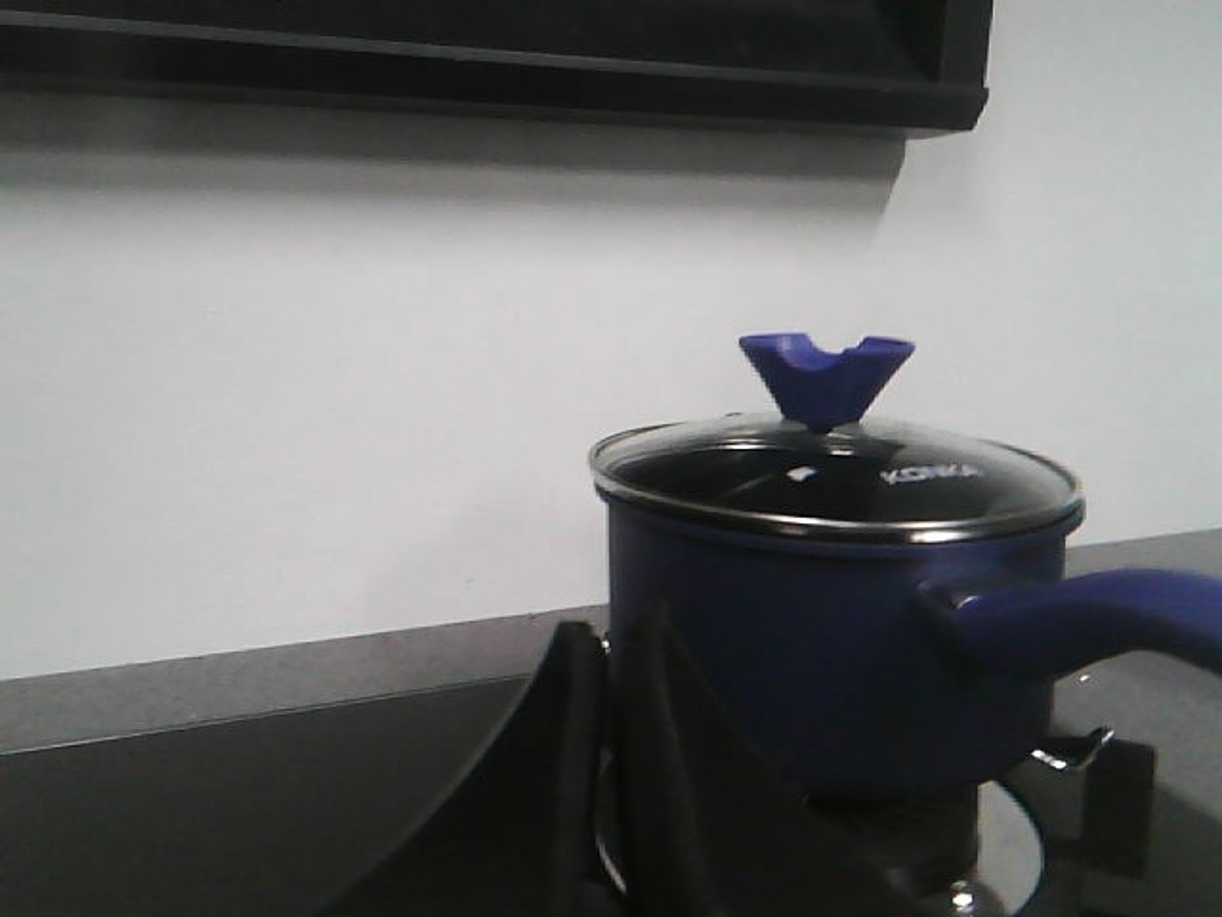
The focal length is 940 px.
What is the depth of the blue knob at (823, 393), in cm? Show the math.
Actual size: about 2.9 cm
Edges: (822, 433), (826, 351)
Apparent size = sqrt((826 - 822)^2 + (433 - 351)^2) = 82 px
Depth = focal length * actual size / apparent size = 940 * 2.9 / 82 = 33.2 cm
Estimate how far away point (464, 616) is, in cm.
58.1
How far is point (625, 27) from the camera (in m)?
0.514
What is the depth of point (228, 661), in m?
0.527
